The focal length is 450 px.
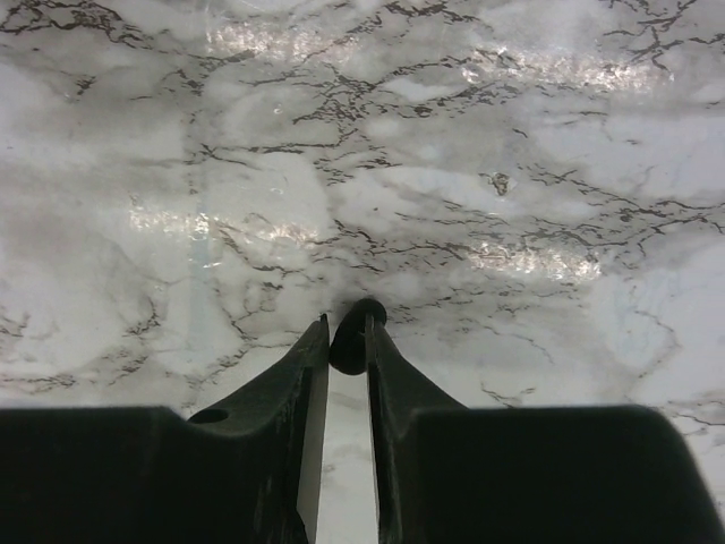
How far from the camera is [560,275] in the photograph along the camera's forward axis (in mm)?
149

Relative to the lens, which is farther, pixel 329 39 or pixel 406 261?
pixel 406 261

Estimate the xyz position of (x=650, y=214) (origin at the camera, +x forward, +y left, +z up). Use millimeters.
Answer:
(139, -90, 19)

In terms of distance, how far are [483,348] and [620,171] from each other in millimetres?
73

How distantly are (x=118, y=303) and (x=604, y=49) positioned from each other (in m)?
0.180

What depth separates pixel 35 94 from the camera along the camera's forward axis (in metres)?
0.137

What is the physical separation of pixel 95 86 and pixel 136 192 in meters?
0.033

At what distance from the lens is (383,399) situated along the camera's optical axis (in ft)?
0.280

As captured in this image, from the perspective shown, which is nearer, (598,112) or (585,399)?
(598,112)

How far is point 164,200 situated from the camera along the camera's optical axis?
0.148m

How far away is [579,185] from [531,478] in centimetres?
12.7

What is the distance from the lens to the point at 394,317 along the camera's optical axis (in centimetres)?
15.9

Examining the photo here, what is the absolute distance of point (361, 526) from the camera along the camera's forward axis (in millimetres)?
202

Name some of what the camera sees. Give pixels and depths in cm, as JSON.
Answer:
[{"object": "black earbud", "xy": [360, 315], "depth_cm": 15.6}]

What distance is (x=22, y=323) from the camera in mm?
171

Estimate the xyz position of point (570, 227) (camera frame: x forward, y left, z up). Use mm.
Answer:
(142, -66, 15)

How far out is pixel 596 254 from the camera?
145mm

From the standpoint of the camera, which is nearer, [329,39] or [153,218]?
[329,39]
